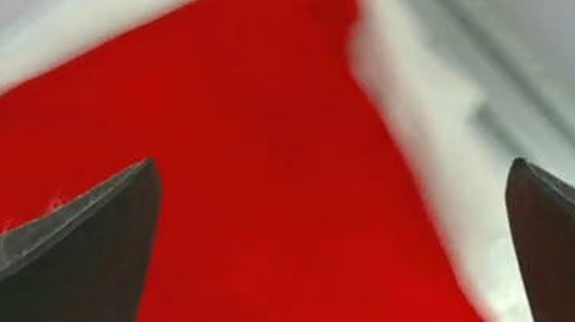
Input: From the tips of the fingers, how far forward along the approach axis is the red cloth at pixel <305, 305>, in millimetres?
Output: Roughly 28 mm.
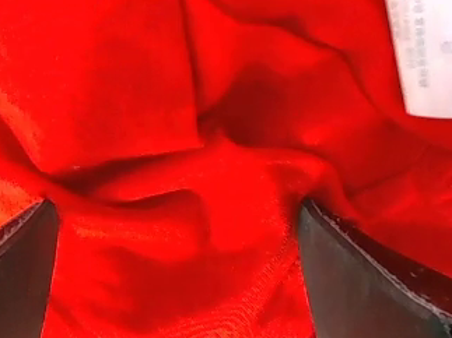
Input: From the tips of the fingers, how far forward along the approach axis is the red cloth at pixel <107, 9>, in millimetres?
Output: Roughly 25 mm.
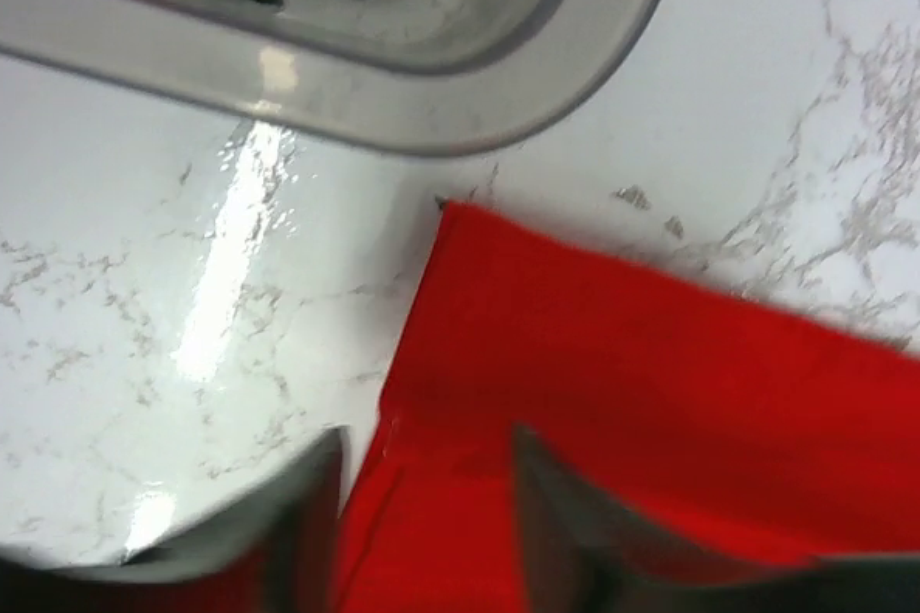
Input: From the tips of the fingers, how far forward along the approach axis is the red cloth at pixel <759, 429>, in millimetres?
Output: Roughly 59 mm.
